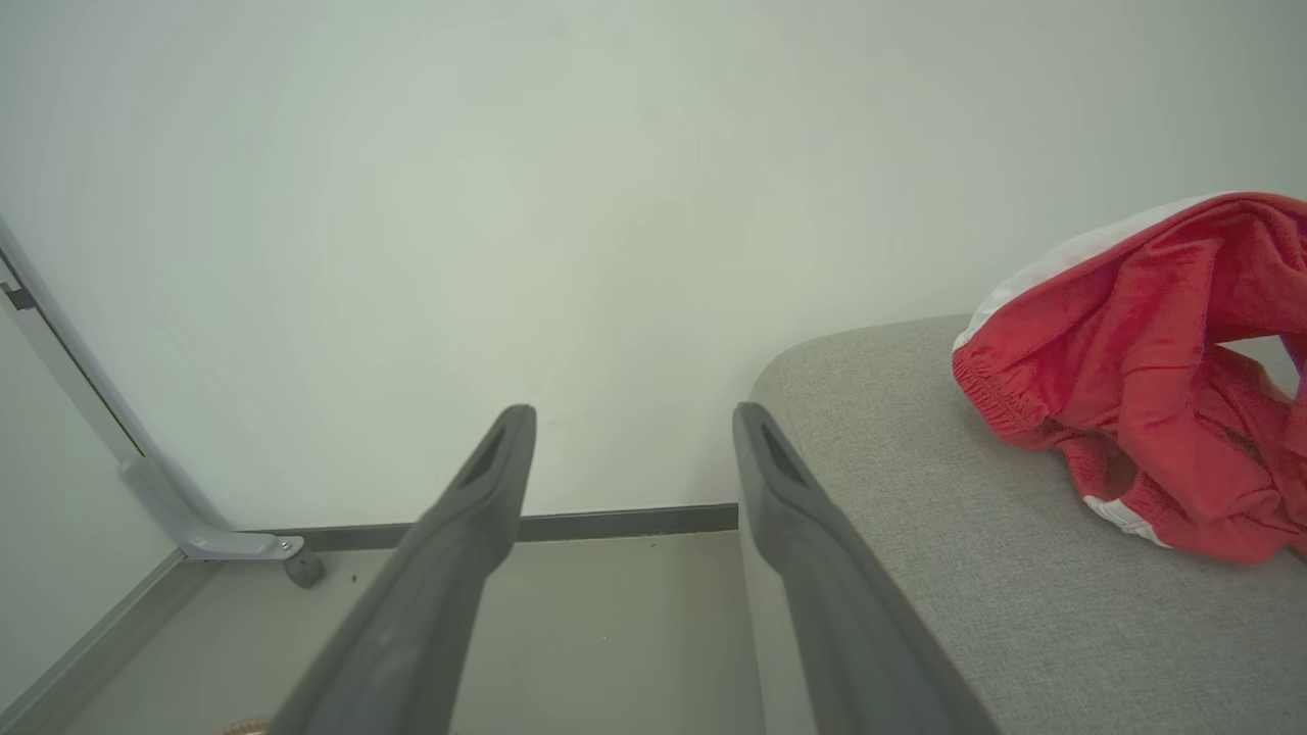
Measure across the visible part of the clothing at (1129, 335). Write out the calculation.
Real span ≈ 14.3 cm
Edge pixels: (1129, 219), (1129, 532)
Apparent span = 532 − 219 = 313 px
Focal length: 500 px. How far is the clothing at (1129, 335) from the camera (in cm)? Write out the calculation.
Distance = focal length × real span / apparent span = 500 × 14.3 / 313 = 22.8 cm
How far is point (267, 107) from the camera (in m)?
0.48
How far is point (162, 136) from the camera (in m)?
0.50
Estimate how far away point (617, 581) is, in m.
0.69
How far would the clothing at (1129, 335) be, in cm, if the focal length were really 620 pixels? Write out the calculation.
Distance = focal length × real span / apparent span = 620 × 14.3 / 313 = 28.3 cm
